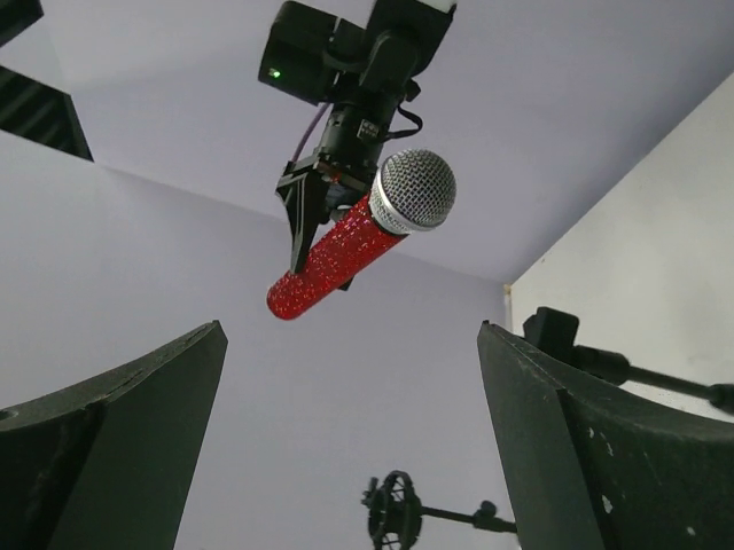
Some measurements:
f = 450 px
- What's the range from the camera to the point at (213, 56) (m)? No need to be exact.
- 0.72 m
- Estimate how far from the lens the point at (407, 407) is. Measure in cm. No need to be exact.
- 84 cm
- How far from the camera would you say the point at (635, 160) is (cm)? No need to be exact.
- 76 cm
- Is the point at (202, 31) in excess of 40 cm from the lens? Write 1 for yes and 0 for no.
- 1
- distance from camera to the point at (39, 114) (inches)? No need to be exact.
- 68 in
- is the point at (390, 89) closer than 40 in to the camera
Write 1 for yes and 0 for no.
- 1
